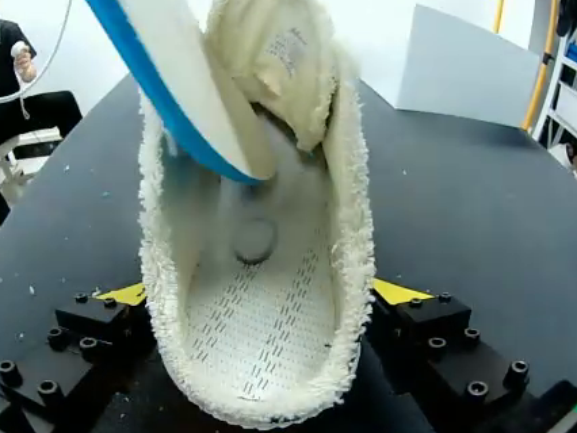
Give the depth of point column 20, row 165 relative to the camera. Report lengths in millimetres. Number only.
1226
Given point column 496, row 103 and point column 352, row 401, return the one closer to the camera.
point column 352, row 401
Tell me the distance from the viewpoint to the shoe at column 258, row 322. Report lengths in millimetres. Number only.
106
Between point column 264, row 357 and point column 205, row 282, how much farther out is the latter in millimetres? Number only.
22
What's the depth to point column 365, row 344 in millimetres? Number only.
116
